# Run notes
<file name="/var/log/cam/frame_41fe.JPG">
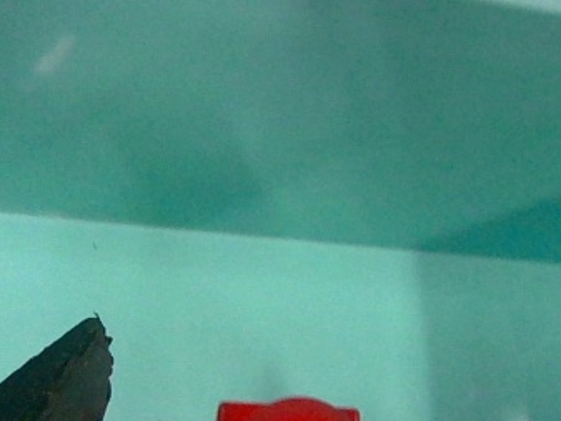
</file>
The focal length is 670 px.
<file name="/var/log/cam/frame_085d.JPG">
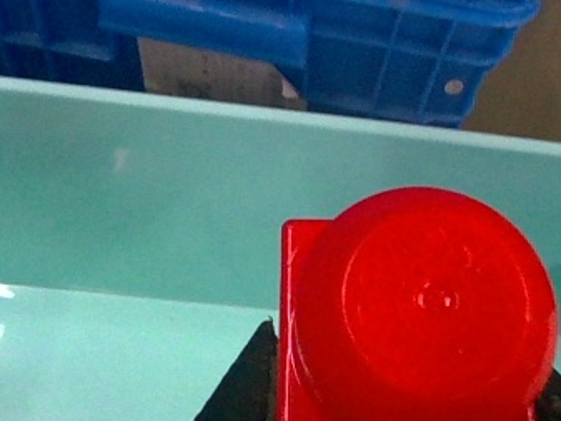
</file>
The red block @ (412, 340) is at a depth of 0.07 m.
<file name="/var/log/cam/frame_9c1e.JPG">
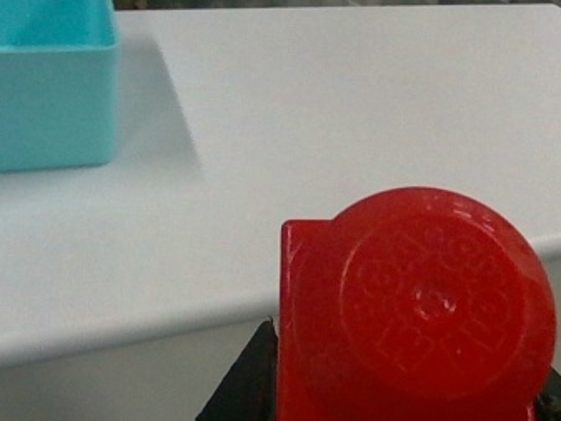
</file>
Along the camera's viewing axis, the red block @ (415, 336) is 0.07 m out.
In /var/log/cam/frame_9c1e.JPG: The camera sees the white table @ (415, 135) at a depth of 0.62 m.
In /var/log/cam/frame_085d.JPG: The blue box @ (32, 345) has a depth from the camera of 0.24 m.
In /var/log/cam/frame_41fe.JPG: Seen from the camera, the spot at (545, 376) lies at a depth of 0.19 m.
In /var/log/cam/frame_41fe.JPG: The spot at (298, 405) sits 0.13 m from the camera.
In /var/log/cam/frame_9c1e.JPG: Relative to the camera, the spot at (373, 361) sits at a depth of 0.07 m.
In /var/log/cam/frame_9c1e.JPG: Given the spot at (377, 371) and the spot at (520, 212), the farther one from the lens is the spot at (520, 212).
